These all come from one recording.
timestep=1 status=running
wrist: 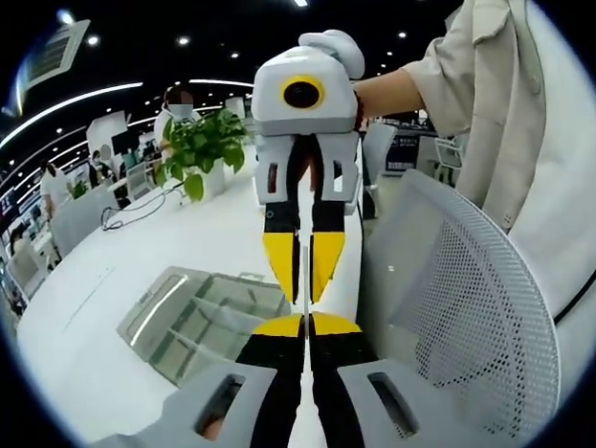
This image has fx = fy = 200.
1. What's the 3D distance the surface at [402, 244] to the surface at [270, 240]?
around 18.1cm
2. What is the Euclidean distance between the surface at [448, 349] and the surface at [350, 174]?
around 16.8cm
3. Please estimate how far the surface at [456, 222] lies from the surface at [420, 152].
around 271.9cm
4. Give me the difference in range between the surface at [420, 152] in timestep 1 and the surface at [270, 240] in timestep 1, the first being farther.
around 209.1cm
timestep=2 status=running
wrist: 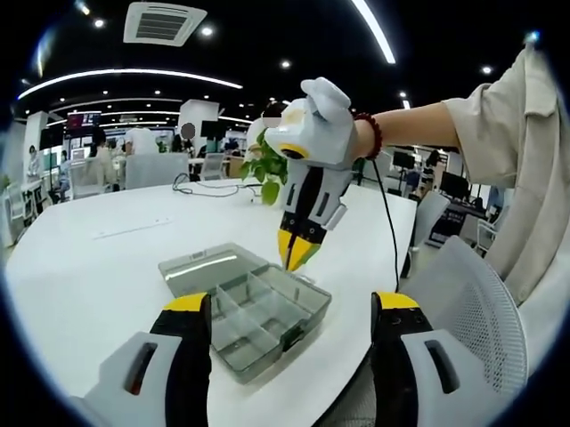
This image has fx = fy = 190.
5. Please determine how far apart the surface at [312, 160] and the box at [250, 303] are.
around 21.7cm
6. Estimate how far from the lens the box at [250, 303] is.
around 25.2cm
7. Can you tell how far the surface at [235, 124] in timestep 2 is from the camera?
around 539.9cm
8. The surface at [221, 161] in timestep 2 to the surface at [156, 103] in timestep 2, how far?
around 407.8cm
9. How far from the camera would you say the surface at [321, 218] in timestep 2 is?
around 18.8cm
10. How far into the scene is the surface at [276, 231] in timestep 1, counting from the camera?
around 13.2cm
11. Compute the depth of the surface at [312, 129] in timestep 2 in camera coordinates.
around 13.8cm
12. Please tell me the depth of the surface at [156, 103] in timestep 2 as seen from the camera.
around 402.5cm
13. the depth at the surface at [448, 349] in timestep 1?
around 10.8cm
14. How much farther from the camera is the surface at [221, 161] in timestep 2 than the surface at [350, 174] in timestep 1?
284.4cm
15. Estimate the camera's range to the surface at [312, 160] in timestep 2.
around 16.6cm
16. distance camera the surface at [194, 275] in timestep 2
around 25.3cm
